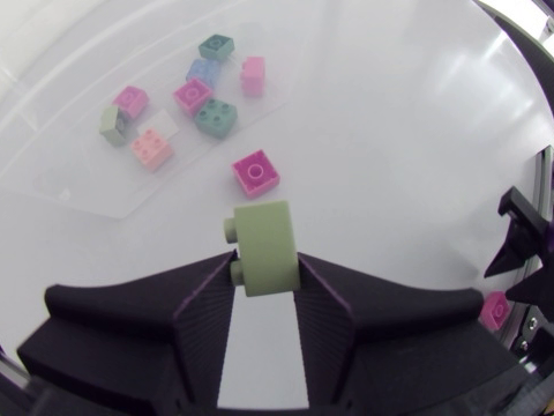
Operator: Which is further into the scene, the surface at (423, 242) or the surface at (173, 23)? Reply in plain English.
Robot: The surface at (423, 242) is the farther one.
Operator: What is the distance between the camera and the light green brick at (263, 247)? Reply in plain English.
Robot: About 9.1cm.
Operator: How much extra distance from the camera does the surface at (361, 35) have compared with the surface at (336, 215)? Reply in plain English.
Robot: Close to 7.2cm.
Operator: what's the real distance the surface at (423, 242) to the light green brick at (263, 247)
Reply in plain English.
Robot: Roughly 21.0cm.
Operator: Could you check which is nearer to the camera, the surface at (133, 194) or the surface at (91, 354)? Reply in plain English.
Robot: It looks like the surface at (91, 354) is nearer.
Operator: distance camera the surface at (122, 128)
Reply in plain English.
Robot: Its depth is about 13.6cm.
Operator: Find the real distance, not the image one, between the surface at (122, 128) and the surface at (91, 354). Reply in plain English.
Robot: 14.1cm or so.
